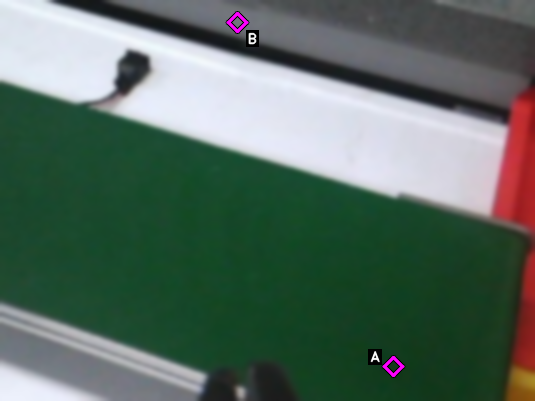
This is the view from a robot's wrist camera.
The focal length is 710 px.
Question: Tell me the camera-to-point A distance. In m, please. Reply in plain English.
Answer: 0.353m or so.

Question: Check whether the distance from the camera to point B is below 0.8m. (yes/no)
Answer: yes

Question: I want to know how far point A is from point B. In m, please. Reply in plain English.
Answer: 0.350m or so.

